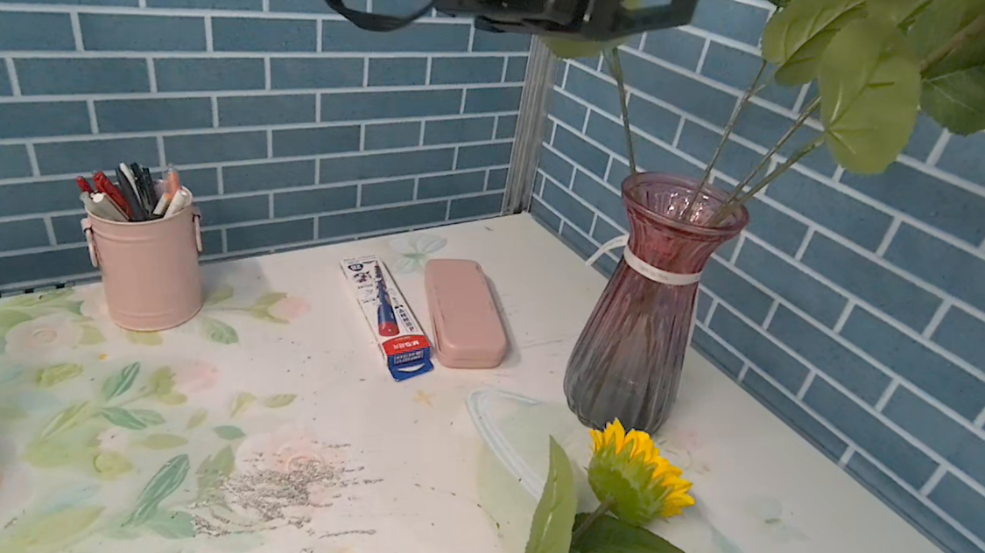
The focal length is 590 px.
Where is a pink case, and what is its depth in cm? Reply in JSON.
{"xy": [463, 311], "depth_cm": 64.4}
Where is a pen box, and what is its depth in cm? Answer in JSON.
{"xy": [390, 315], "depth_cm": 64.4}
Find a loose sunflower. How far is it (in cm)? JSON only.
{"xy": [640, 470], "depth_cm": 45.5}
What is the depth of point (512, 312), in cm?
70.7
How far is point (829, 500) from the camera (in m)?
0.532
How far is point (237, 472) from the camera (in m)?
0.478
